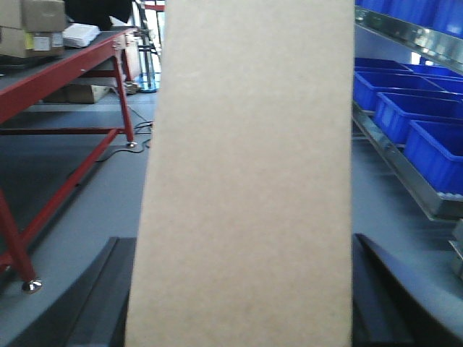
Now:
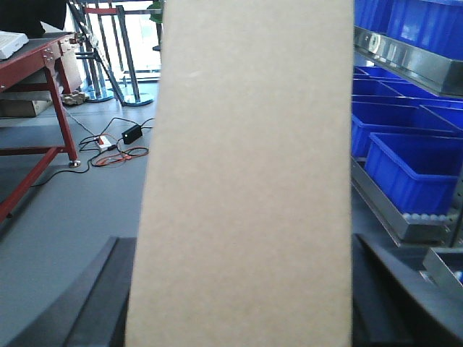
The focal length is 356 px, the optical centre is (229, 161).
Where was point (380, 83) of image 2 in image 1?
[424, 79]
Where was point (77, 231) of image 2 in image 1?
[136, 200]
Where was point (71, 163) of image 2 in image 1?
[129, 143]
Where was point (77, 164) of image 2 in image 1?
[133, 145]
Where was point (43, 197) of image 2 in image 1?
[106, 171]
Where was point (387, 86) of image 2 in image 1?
[430, 82]
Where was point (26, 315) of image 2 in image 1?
hidden
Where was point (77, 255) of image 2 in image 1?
[137, 219]
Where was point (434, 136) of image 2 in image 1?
out of view
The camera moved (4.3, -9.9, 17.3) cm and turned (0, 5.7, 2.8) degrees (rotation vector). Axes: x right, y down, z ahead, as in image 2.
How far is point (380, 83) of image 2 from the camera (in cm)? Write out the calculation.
In image 1: (424, 79)
Lens distortion: small
Without the rotation = (424, 79) rotated by (0, -5.7, -2.8) degrees = (376, 75)
Parallax in y = 75 - 83 = -8 px, too small to triangulate
Estimated depth ≈ 218.3 cm
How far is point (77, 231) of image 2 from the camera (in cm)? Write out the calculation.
In image 1: (136, 200)
Lens distortion: small
Without the rotation = (136, 200) rotated by (0, -5.7, -2.8) degrees = (99, 207)
Parallax in y = 207 - 231 = -24 px
Pixels from centre = 207 - 161 = 46 px
Depth = (focal length · move down - pixels from centre · move ahead) / parallax = (356 · (-9.9) - 46 · 17.3) / (-24) = (-3524.4 - 795.8) / (-24) = -4320.2 / (-24) = 180.0 cm
